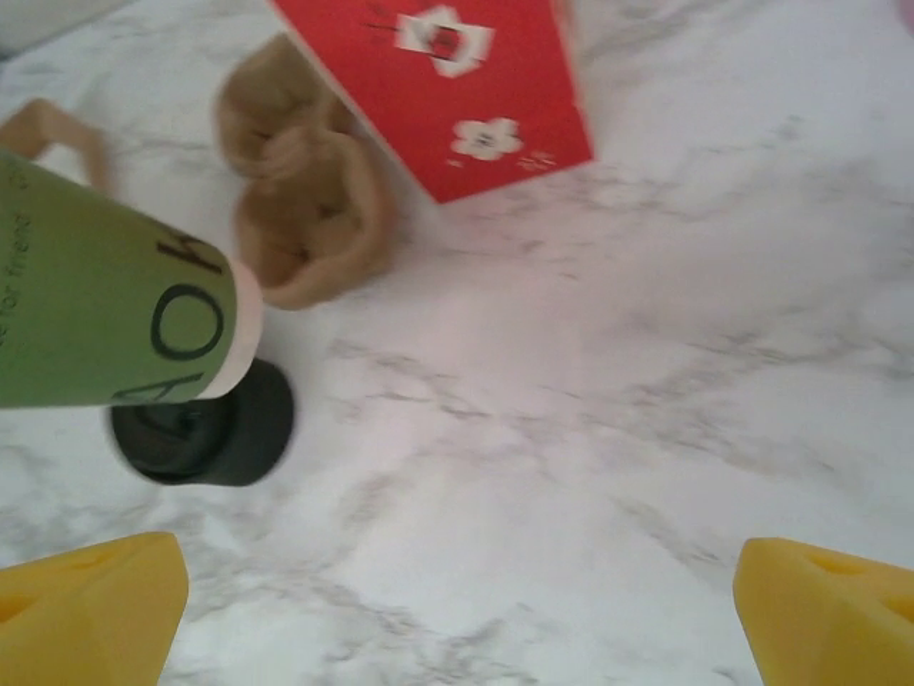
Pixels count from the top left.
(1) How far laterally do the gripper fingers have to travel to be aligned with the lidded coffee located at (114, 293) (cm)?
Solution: 10.3 to the left
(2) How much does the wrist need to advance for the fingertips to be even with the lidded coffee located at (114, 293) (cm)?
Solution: 8.7
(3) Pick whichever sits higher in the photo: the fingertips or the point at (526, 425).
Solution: the point at (526, 425)
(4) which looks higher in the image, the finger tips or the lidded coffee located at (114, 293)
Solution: the lidded coffee located at (114, 293)
